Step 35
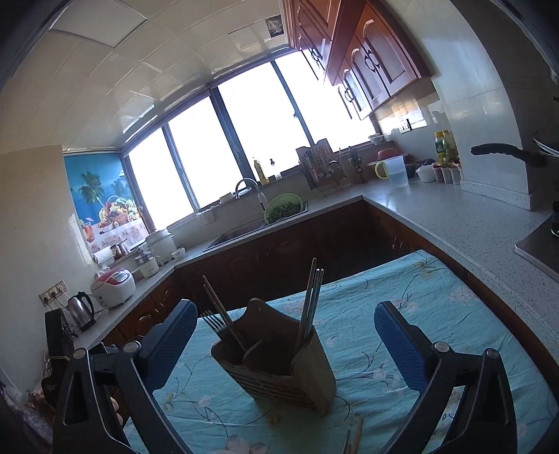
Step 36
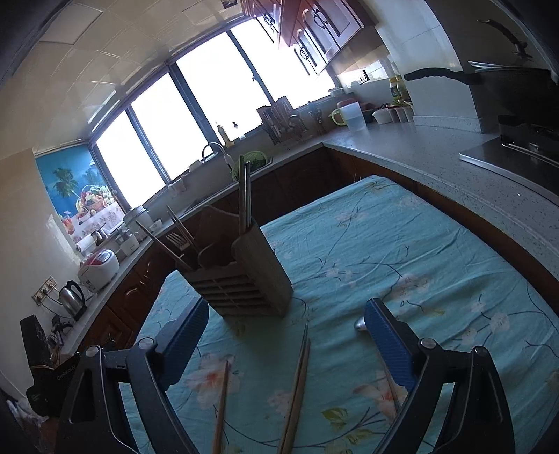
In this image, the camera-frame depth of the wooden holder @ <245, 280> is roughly 0.9 feet.
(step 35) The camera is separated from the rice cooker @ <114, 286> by 3.1 feet.
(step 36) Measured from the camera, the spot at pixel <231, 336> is 1.0 feet away.
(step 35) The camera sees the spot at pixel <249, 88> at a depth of 5.3 feet.
